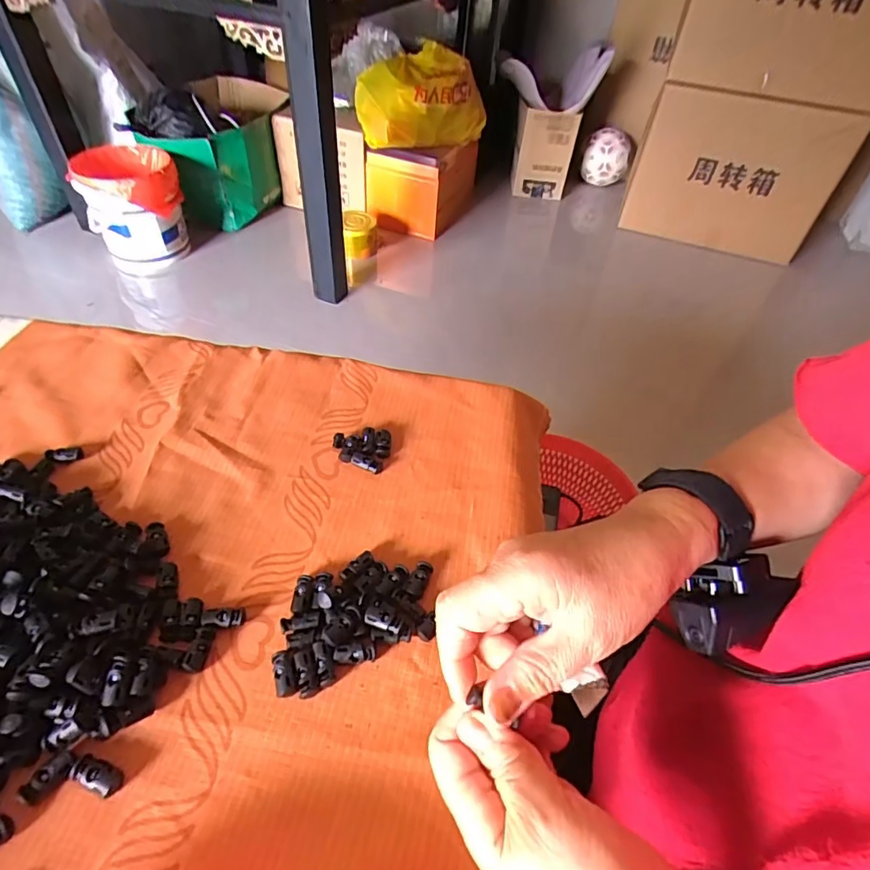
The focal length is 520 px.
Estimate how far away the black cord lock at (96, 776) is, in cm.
29.2
